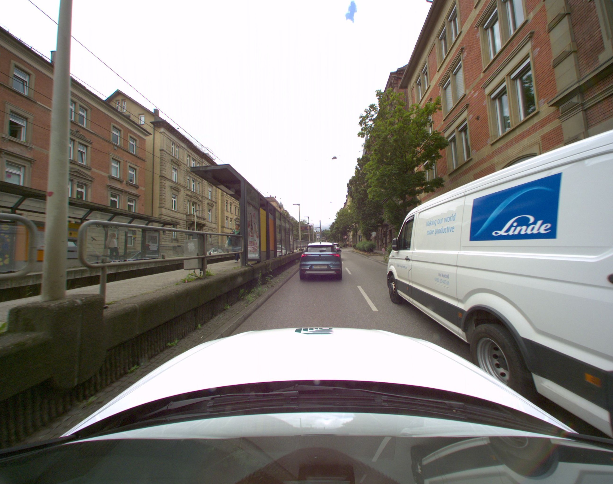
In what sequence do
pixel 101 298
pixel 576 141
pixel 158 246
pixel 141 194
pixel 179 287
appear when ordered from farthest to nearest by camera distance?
pixel 141 194
pixel 158 246
pixel 179 287
pixel 101 298
pixel 576 141

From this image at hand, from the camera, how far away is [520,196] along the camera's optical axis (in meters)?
2.07

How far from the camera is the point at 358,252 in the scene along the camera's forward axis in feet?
103

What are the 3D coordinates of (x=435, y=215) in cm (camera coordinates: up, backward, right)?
(40, -367, 199)

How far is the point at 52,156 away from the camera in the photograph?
2.05 meters

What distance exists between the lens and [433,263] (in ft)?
11.7

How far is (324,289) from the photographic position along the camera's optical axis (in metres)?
7.53

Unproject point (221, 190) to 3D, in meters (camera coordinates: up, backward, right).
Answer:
(1.90, -8.83, -3.43)

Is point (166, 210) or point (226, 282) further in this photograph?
point (166, 210)

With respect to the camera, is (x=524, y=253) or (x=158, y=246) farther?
(x=158, y=246)

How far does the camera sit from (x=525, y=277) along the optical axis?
1.92 metres

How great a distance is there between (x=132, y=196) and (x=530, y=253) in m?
31.6

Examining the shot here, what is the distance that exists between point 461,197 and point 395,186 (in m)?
10.5

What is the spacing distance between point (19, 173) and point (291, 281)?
21.4m

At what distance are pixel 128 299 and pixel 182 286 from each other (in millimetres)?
821

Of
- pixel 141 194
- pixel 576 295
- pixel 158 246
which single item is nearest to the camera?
pixel 576 295

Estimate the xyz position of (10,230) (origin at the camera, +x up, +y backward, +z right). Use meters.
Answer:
(0.39, -8.64, -11.32)

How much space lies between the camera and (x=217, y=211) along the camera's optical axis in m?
46.6

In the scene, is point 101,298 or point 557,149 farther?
point 101,298

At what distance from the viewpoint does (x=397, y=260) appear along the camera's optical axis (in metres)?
5.44

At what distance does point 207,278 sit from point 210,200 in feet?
136

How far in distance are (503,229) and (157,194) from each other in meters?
35.0

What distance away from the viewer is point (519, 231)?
80.7 inches
